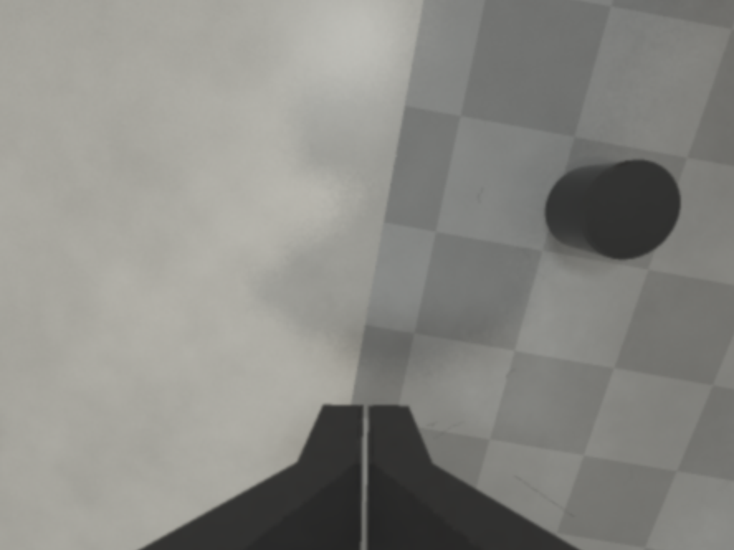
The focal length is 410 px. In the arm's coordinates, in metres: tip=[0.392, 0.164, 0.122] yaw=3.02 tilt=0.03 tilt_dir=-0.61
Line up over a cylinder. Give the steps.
Cylinder: at (614, 208)
Going straight down, the gripper lands at: (373, 318)
Gap right in the image ≈ 0.071 m
Gap up in the image ≈ 0.045 m
Image right, in the arm's axes = (cos(yaw), sin(yaw)) = (cos(3.02), sin(3.02)) = (-0.993, 0.121)
Image up, in the arm's axes = (-sin(yaw), cos(yaw)) = (-0.121, -0.993)
Move = gap right · image right + gap up · image up = 0.071 · (-0.993, 0.121) + 0.045 · (-0.121, -0.993) = (-0.076, -0.036) m
New position = tip + move = (0.392, 0.164) + (-0.076, -0.036) = (0.316, 0.128) m
Distance to move = √((-0.076)² + (-0.036)²) = 0.084 m
Already lined up (within 0.02 m)? 0.084 ≥ 0.02, so no
